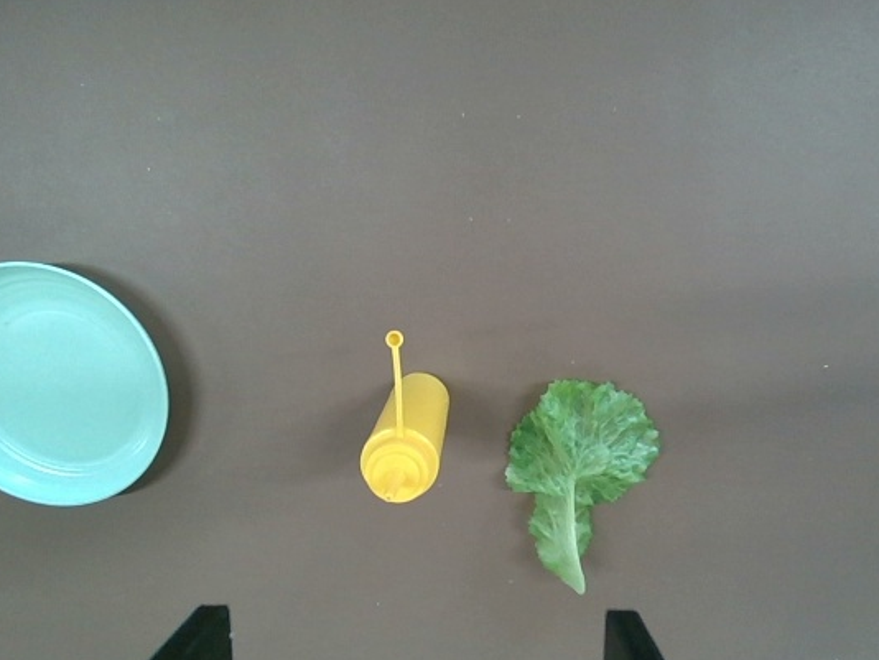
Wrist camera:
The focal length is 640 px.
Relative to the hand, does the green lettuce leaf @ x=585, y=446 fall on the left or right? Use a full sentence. Relative to my fingers, the green lettuce leaf @ x=585, y=446 is on my right.
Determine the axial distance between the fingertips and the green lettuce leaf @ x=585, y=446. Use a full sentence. Along the tool axis, the green lettuce leaf @ x=585, y=446 sits beyond the tool tip by 342 millimetres.
